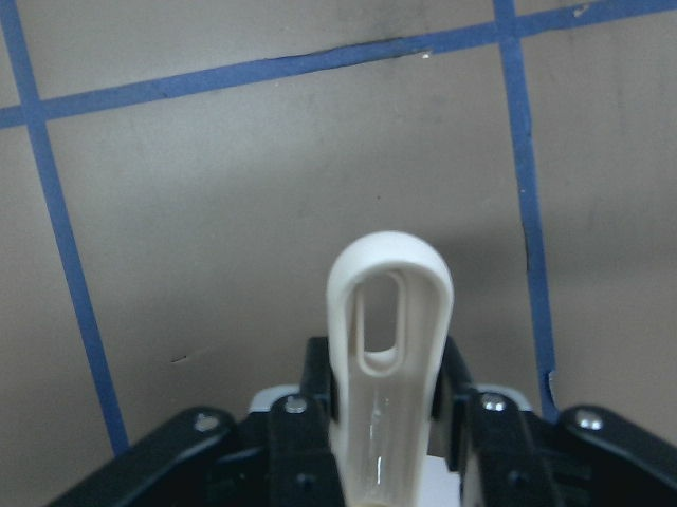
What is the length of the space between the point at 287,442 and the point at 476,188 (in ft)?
0.595

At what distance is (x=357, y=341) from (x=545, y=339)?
14.8 cm

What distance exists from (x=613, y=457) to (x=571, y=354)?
0.170m

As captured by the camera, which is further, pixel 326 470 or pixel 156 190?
pixel 156 190

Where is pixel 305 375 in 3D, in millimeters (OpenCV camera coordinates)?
(-10, 32, 128)

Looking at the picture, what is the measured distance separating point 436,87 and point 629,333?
159 millimetres

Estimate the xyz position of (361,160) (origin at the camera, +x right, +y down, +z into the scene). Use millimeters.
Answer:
(9, -46, 246)

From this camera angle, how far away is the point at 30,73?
250 mm

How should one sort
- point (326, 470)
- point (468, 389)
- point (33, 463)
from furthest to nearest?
point (33, 463) → point (468, 389) → point (326, 470)

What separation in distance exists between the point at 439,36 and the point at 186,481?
8.65 inches

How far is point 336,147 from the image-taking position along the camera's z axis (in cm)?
24.6

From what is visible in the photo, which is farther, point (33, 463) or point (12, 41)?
point (33, 463)

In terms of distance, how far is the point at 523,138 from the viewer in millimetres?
239

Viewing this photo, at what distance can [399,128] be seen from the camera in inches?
9.55

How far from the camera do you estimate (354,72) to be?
0.792ft

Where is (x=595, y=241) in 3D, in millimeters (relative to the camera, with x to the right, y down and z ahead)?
(126, -5, 244)

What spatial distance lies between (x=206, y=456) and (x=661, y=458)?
3.44 inches

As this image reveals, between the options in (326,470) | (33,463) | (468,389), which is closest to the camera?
(326,470)

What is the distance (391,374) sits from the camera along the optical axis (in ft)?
0.501

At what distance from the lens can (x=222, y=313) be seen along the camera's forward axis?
258 mm

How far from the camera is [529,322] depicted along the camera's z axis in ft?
0.823

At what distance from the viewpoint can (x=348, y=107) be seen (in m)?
0.243

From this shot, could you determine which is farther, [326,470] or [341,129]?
[341,129]
